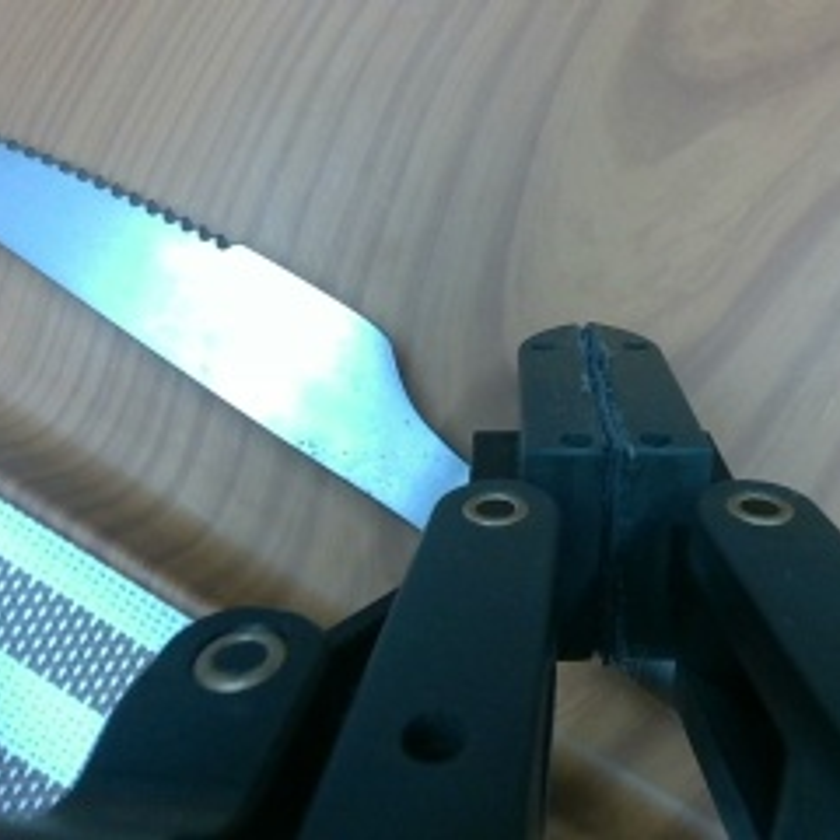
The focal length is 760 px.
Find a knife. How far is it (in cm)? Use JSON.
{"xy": [267, 341], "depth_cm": 11.3}
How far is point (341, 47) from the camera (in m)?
0.119
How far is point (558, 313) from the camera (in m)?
0.113
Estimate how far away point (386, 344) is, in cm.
11.3
